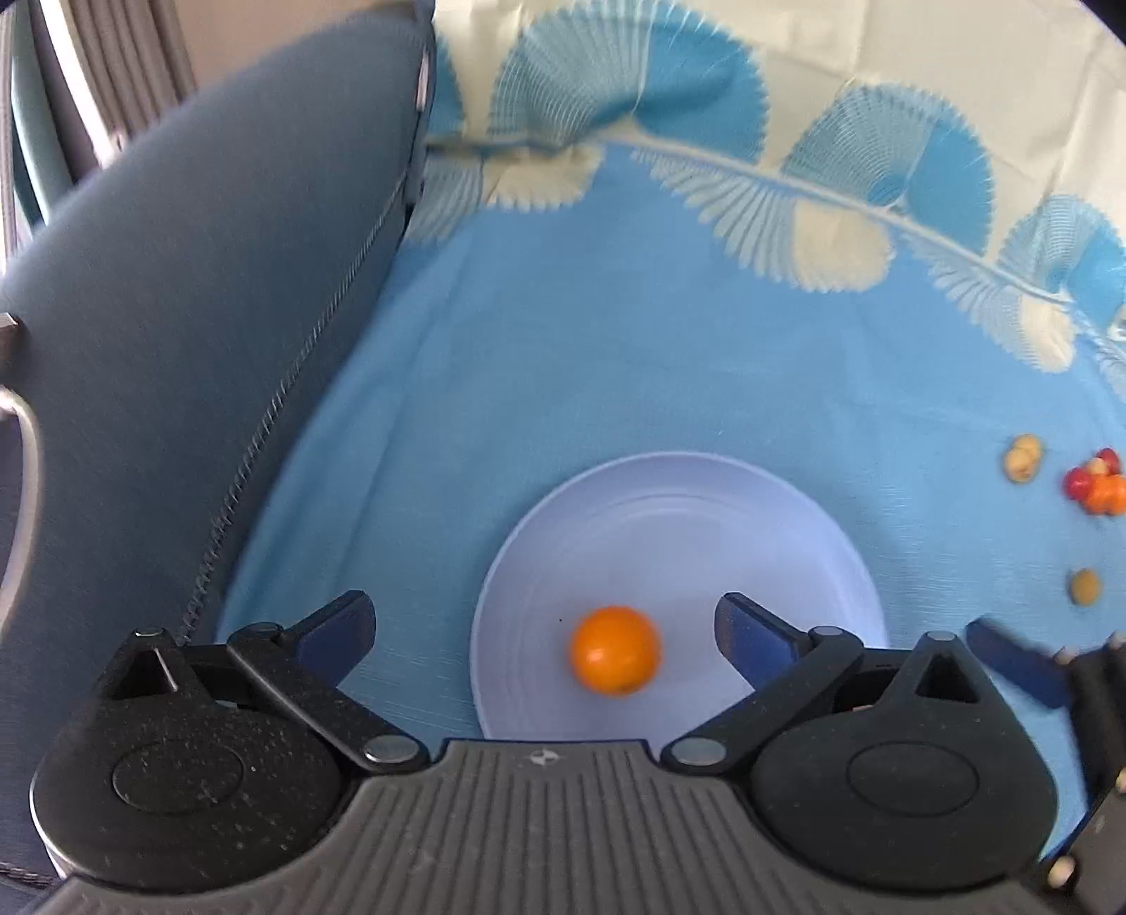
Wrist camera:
The camera sees the pale blue plate at (x=789, y=507) at a depth of 24.3 centimeters.
To fit around the orange at (x=616, y=650), the fingers should spread 3.8 centimeters.
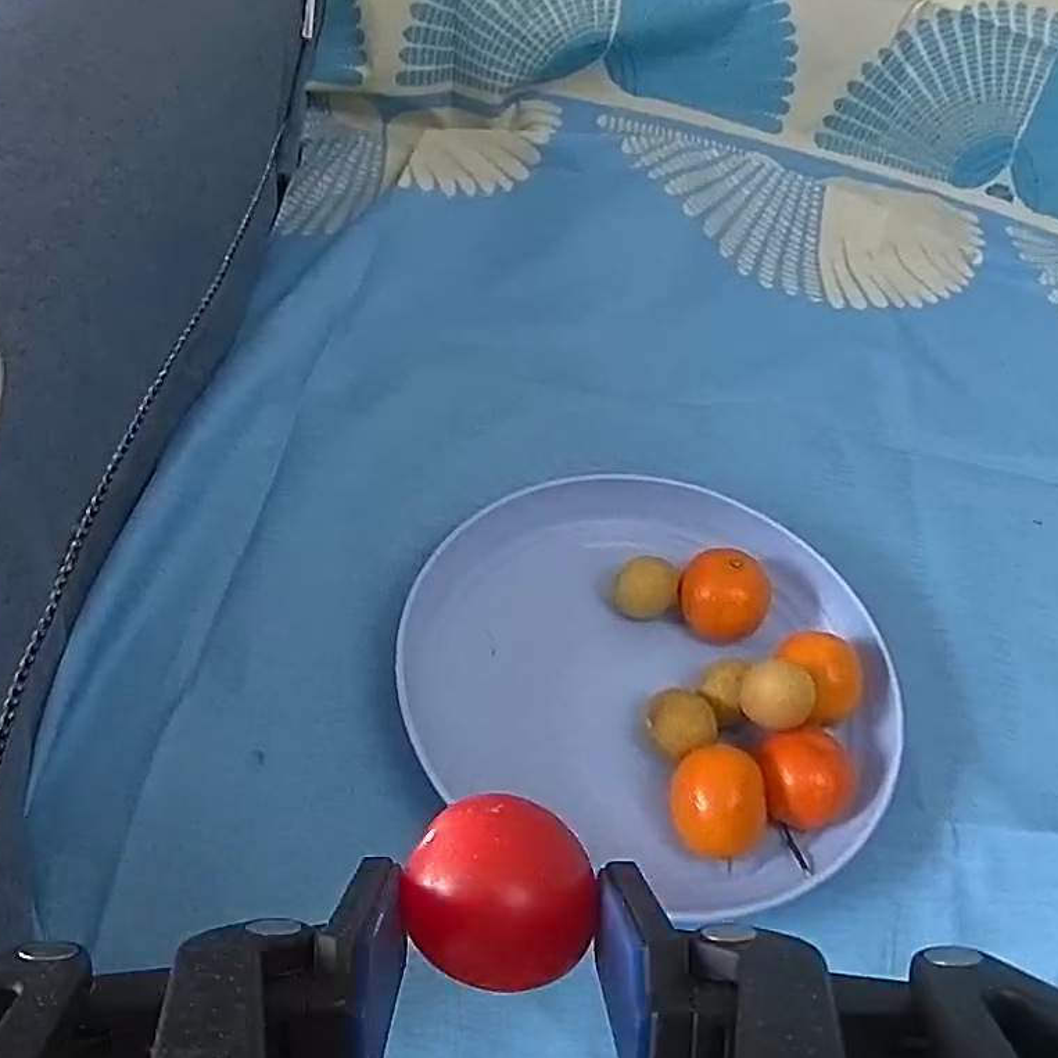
The camera sees the tomato at (x=497, y=889) at a depth of 13.3 centimeters.
To fit around the tomato at (x=497, y=889), the fingers should spread 2.7 centimeters.
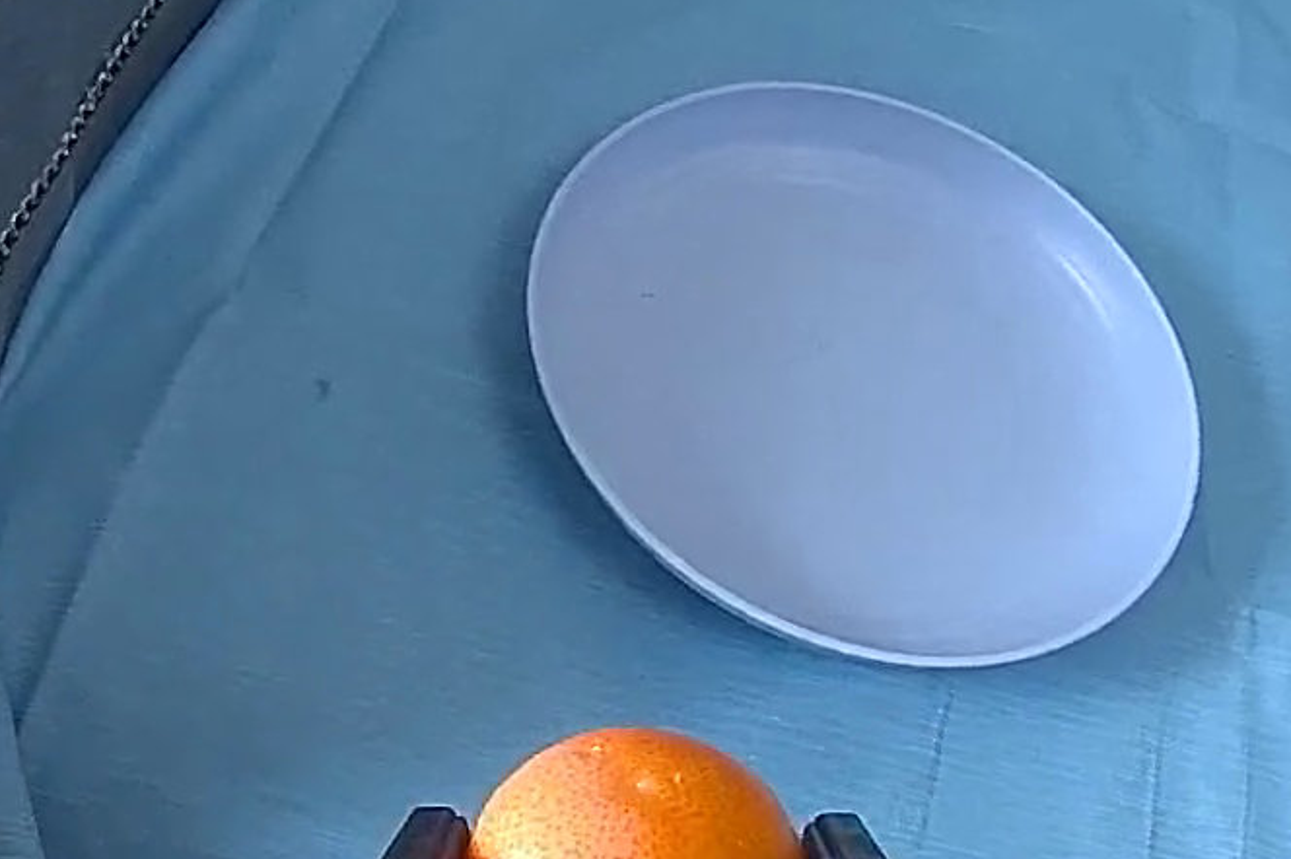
The camera sees the empty pale blue plate at (x=860, y=366) at a depth of 40.2 centimeters.
To fit around the empty pale blue plate at (x=860, y=366), the fingers should spread 19.4 centimeters.
